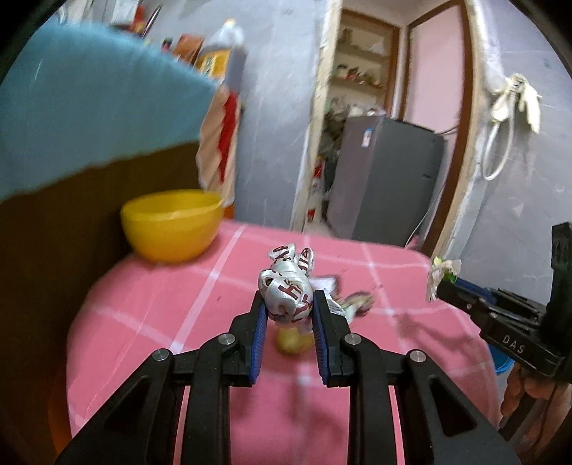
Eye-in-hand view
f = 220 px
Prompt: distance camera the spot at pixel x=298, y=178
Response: That's 0.702 m.

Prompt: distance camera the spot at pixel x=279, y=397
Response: That's 0.130 m.

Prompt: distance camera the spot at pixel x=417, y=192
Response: That's 1.098 m.

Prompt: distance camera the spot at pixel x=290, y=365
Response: That's 0.160 m.

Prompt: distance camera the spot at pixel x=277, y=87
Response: That's 0.554 m.

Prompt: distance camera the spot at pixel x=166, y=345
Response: That's 0.144 m.

